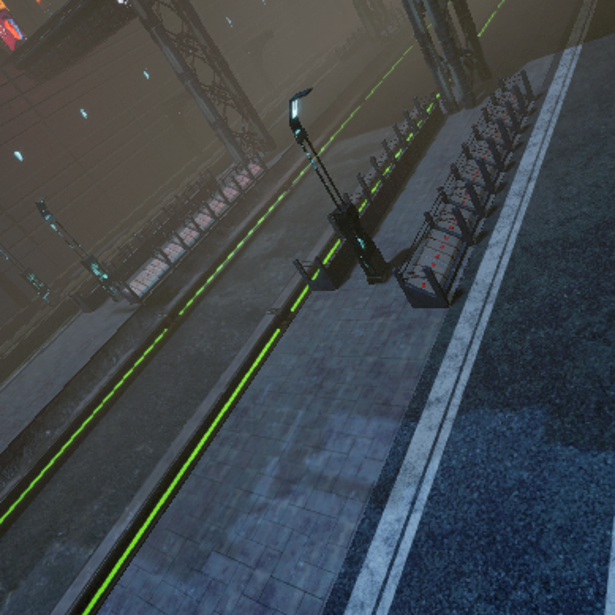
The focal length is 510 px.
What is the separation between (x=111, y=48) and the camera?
1448 inches

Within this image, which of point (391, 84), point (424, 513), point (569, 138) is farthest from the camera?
point (391, 84)

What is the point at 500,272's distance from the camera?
12020mm

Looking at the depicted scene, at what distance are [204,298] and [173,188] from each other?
17610mm

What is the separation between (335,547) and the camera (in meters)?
9.17

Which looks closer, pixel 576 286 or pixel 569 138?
pixel 576 286

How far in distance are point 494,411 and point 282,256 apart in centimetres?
1360

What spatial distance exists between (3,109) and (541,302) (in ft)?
113

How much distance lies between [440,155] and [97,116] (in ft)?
92.6

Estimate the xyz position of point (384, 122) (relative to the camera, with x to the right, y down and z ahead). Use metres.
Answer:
(4.45, -10.64, 27.81)

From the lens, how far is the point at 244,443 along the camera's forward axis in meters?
12.4

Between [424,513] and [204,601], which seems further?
[204,601]

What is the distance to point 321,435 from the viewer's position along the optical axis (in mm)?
11263

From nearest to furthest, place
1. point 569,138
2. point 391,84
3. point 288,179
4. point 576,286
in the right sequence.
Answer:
point 576,286
point 569,138
point 288,179
point 391,84

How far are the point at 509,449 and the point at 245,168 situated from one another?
2217 cm

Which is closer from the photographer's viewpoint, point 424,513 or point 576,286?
point 424,513

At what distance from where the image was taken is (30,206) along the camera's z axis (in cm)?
3294

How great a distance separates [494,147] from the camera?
581 inches

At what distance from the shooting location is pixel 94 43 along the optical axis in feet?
92.9

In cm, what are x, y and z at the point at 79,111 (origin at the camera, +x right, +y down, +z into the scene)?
(-1607, -1402, 3536)

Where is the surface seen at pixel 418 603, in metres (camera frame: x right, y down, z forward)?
(1.65, 4.29, 7.82)

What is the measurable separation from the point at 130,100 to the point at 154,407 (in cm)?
2920

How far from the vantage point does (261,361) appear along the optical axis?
16.2 meters
